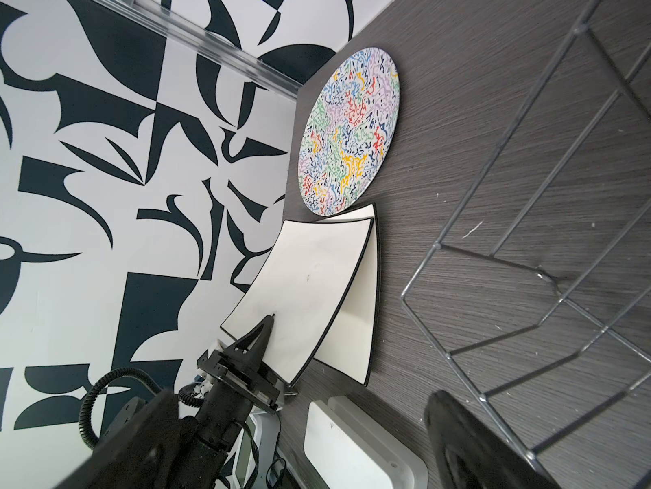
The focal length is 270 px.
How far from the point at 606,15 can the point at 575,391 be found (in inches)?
10.32

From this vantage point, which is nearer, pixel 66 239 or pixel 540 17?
pixel 540 17

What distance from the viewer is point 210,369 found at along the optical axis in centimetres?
31.7

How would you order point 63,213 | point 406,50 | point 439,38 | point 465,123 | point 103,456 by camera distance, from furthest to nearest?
1. point 63,213
2. point 406,50
3. point 439,38
4. point 465,123
5. point 103,456

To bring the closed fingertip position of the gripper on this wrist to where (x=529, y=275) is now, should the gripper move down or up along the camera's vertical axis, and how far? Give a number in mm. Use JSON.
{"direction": "up", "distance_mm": 27}

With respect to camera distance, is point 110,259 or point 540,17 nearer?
point 540,17

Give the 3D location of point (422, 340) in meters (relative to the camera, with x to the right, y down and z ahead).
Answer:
(0.104, 0.099, 0.307)

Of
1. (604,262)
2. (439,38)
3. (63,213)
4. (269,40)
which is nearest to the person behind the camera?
(604,262)

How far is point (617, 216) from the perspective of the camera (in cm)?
20.5

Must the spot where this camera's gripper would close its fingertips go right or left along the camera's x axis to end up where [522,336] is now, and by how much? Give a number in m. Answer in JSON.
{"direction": "right", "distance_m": 0.169}

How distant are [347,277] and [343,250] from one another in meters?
0.042

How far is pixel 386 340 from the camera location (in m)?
0.345

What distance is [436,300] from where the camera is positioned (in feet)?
0.983

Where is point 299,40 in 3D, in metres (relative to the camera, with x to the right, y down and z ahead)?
(-0.056, -0.393, 0.565)

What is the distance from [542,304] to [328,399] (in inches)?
12.01

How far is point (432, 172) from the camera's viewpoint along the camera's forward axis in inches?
12.88

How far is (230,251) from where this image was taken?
2.064 feet

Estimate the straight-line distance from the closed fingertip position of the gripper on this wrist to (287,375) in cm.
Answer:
24.1

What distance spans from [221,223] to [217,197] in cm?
5.8

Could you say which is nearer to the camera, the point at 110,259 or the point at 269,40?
the point at 110,259

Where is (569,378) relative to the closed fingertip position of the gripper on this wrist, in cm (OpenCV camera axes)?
(18.4, 3.9, 11.7)

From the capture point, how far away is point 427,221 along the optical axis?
324 millimetres

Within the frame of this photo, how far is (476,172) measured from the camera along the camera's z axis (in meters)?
0.287

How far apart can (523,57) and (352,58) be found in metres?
0.276

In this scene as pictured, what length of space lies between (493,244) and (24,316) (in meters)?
0.689

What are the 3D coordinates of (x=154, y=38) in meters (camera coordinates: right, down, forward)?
(-0.347, -0.391, 0.532)

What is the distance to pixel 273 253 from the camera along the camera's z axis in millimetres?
502
